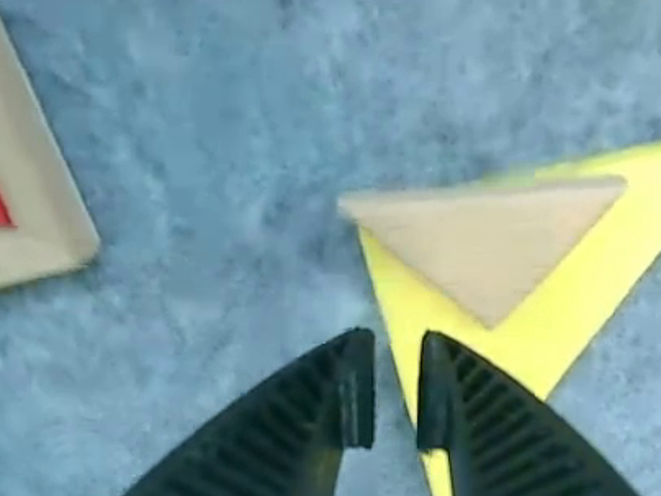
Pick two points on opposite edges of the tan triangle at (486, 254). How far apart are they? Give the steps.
Real span ~ 2.8 cm
Endpoints: (481, 183), (492, 328)
Span in the image = sqrt((492 - 481)**2 + (328 - 183)**2) = 145 px
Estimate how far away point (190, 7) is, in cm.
12.7
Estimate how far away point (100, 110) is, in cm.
13.5
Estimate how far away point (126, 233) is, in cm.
14.4
